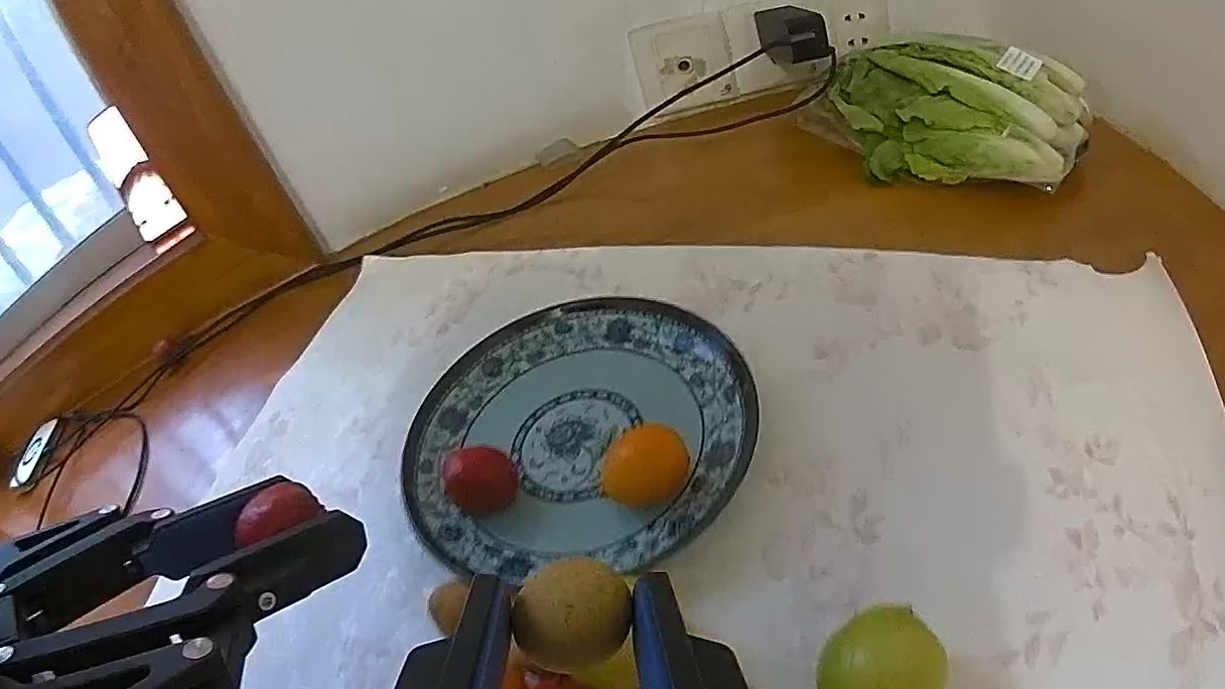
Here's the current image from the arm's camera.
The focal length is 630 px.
When the green fruit seen at (x=883, y=668) is moved to the small brown round fruit seen at (x=570, y=612), does it go right or left in the photo?
A) right B) left
-> B)
Horizontally in the photo, is the path from the red fruit seen at (x=481, y=476) to the green fruit seen at (x=883, y=668) to the right or to the left?
A) left B) right
-> B)
In the image, to move the green fruit seen at (x=883, y=668) to the red fruit seen at (x=481, y=476), is the direction down or up?
A) down B) up
-> B)
At a 0.02 m opening, is the red fruit seen at (x=481, y=476) too wide for the gripper fingers?
A) No B) Yes
-> B)
To get the small brown round fruit seen at (x=570, y=612) to the red fruit seen at (x=481, y=476), which way does it have to go in the frame: down or up?
A) down B) up
-> B)
With respect to the camera, is the green fruit seen at (x=883, y=668) moved farther or closer when it's brought to the red fruit seen at (x=481, y=476)?
A) farther B) closer
-> A)
